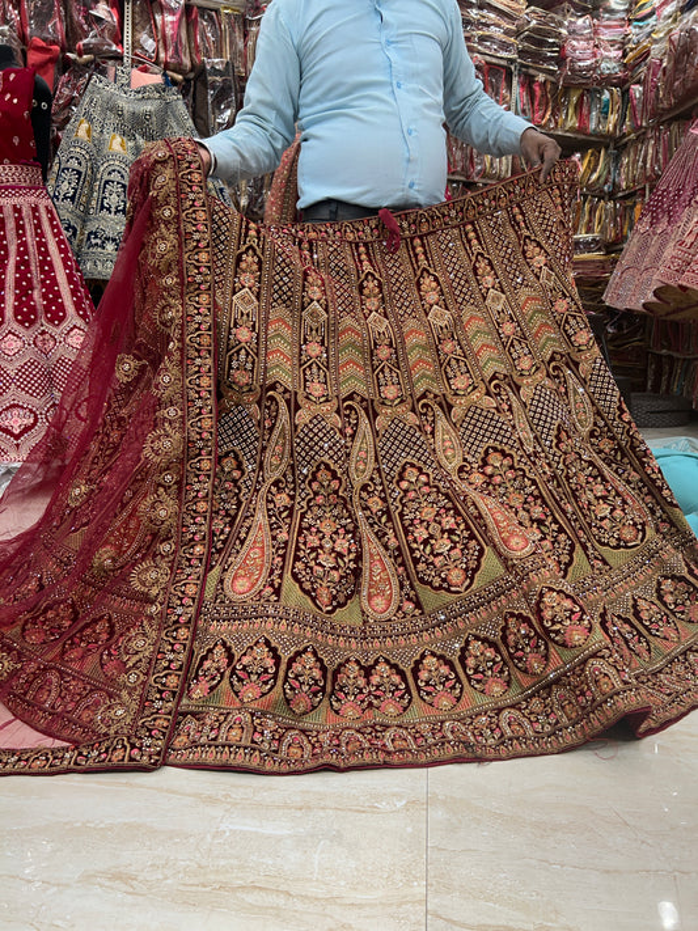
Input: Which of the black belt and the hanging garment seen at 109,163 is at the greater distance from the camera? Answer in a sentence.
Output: It's the hanging garment.
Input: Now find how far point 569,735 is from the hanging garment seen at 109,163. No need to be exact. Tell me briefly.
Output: ~2.8 meters
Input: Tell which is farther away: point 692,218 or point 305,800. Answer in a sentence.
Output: That's point 692,218.
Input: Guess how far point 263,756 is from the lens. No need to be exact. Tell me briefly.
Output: Roughly 1.6 meters from the viewpoint.
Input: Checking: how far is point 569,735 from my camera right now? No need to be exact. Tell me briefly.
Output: About 1.6 meters.
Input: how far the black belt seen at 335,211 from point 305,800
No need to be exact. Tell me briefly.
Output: Best guess: 1.4 meters.
